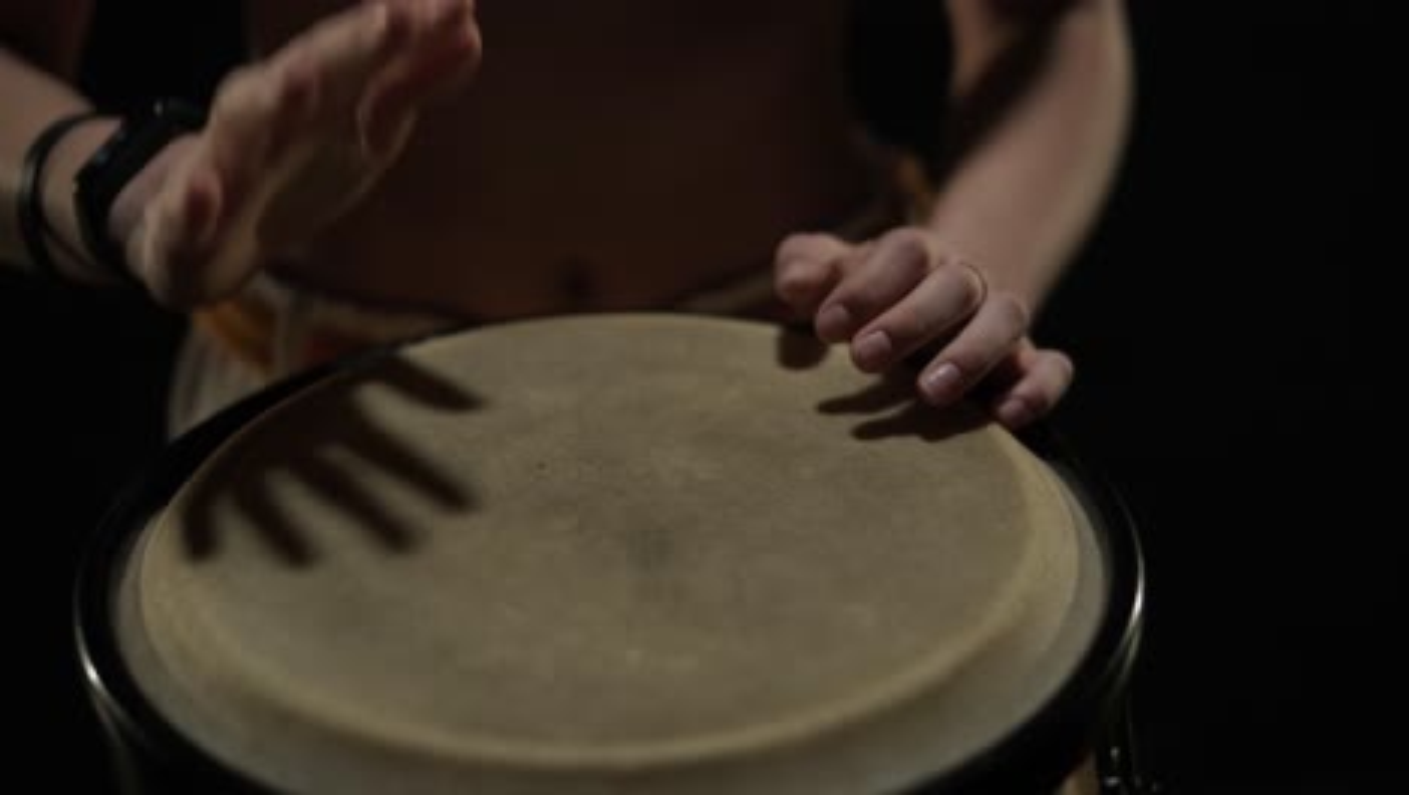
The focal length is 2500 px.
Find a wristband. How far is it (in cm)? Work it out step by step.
Location: (37, 194)
Endpoints: (31, 266), (52, 121)
Size in pixels = √((52 - 31)² + (266 - 121)²) = 147 px
Actual size ≈ 6.0 cm
Depth = focal length · actual size / size in pixels = 2500 · 6.0 / 147 = 102.0 cm
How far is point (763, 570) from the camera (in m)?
0.824
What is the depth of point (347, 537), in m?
0.845
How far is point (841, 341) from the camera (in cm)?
94.8
